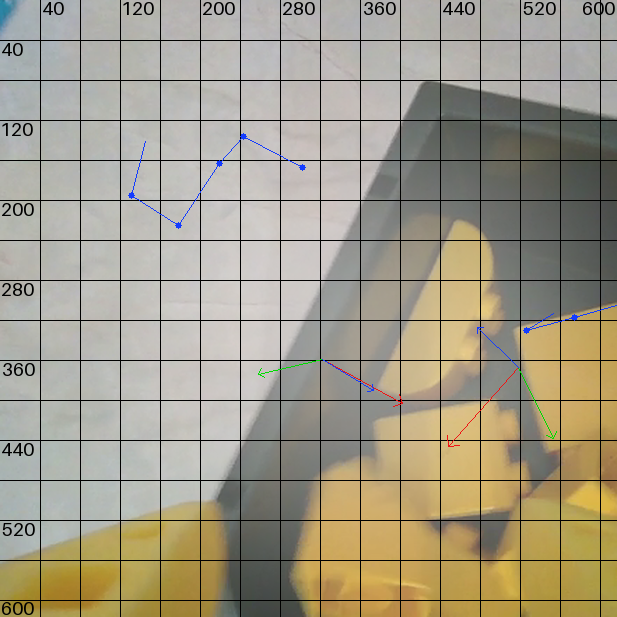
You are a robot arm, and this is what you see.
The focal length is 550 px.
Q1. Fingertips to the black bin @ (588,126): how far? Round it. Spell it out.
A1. eleven centimetres

